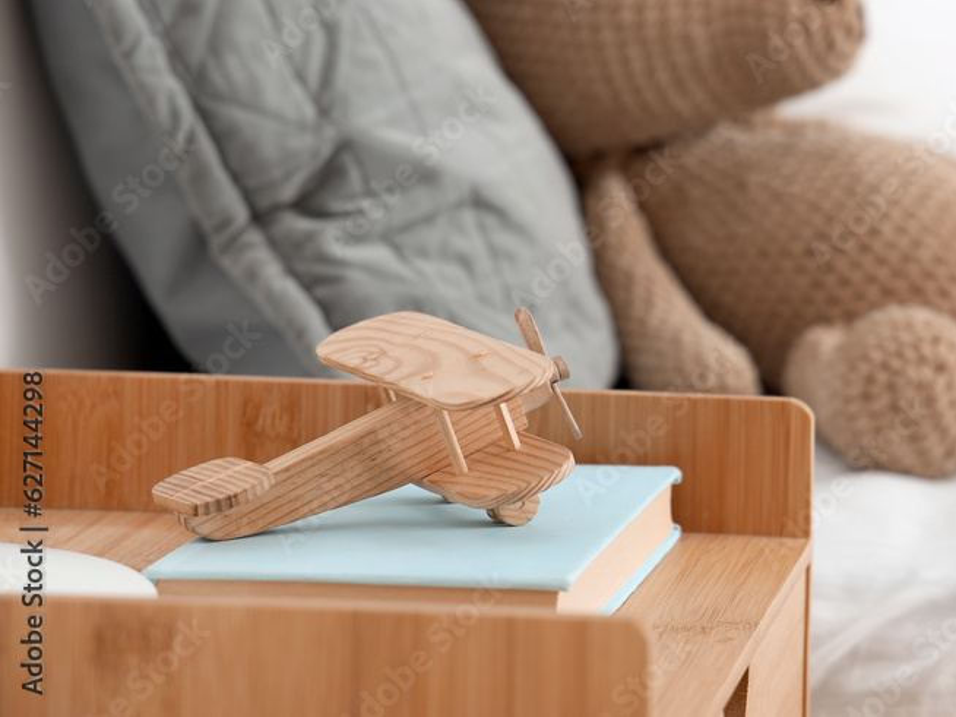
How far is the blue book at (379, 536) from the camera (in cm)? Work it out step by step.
Opposite edges: (179, 546), (675, 543)
Real size ≈ 23.8 cm
Apparent size = √((675 − 179)² + (546 − 543)²) = 496 px
Focal length ≈ 3660 px
Depth = focal length × real size / apparent size = 3660 × 23.8 / 496 = 175.6 cm
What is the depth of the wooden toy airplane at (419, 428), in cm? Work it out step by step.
Opposite edges: (151, 489), (573, 465)
Real size ≈ 20.4 cm
Apparent size = √((573 − 151)² + (489 − 465)²) = 423 px
Depth = focal length × real size / apparent size = 3660 × 20.4 / 423 = 176.5 cm
